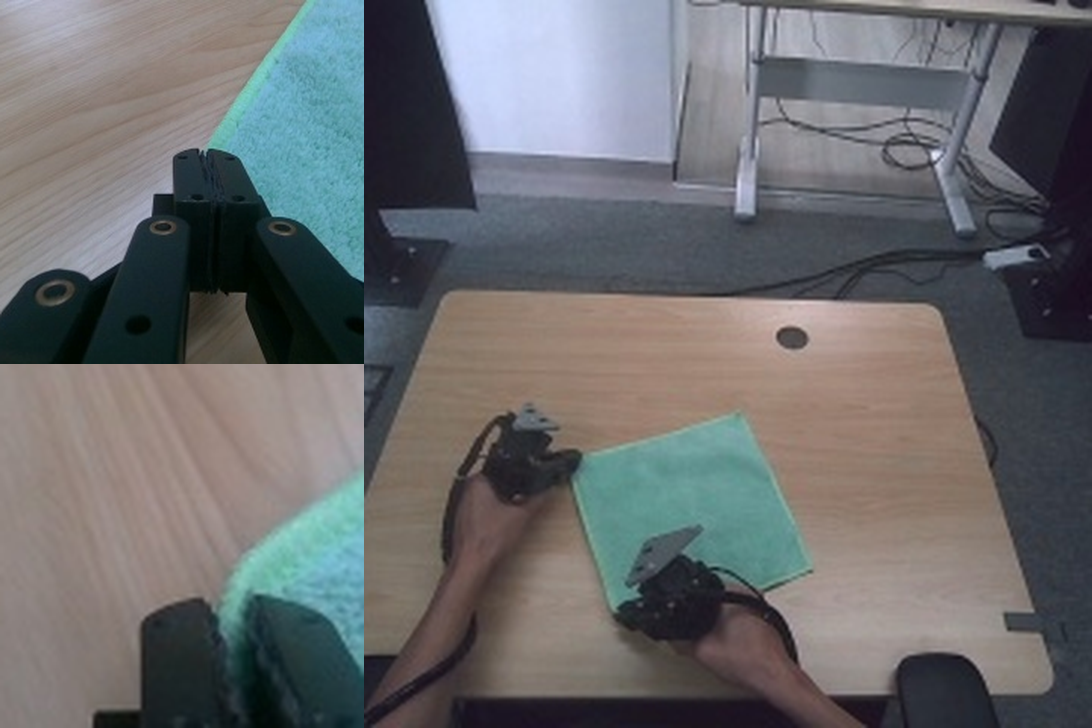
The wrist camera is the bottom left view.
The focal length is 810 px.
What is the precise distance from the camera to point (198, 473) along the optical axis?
14.5cm

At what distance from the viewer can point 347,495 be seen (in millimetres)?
125

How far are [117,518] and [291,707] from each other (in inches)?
2.78

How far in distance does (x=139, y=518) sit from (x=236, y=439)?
0.075ft

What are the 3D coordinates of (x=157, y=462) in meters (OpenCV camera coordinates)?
(-0.004, -0.015, 0.147)

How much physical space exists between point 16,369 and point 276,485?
5.8 cm

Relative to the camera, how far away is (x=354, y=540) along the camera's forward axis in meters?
0.12

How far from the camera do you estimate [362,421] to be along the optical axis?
0.15m

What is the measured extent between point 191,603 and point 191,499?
0.133ft

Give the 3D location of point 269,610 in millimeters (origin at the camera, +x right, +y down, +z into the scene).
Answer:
(11, 8, 100)

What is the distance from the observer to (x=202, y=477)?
14.5cm

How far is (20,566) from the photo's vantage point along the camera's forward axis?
5.53 inches

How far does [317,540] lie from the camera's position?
0.12 meters

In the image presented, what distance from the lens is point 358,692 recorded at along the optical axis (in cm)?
8.2

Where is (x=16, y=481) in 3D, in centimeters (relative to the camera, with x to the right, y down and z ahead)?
(-3.0, -1.2, 14.9)

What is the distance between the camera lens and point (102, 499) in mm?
145
